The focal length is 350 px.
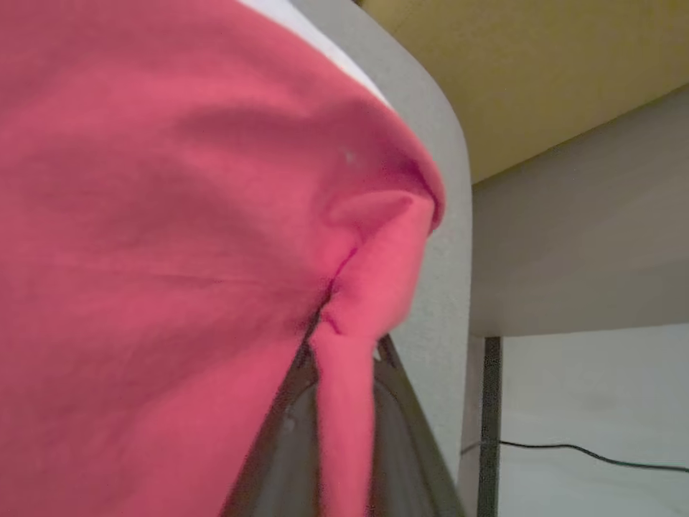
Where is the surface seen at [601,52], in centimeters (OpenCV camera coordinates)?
(25.8, -20.6, 36.2)

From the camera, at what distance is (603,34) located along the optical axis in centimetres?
34.6

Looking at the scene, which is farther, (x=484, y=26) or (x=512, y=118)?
(x=512, y=118)

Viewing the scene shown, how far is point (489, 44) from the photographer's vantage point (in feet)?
1.212

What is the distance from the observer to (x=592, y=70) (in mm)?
381

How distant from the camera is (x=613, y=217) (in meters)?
0.420

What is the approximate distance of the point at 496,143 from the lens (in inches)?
19.49

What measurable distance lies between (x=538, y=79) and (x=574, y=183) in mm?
150

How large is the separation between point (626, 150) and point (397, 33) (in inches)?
12.10

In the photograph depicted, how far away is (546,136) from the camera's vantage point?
18.79 inches

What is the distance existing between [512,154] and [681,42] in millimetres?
202

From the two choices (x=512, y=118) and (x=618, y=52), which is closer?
(x=618, y=52)

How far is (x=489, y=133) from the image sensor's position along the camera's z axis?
47.9 cm

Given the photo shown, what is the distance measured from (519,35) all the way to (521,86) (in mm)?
65

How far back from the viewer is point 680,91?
1.316 ft

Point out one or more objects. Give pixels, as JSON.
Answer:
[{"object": "cable", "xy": [600, 458]}]

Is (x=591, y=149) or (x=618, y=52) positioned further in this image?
(x=591, y=149)

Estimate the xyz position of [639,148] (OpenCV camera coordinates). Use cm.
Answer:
(34.9, -13.1, 42.2)
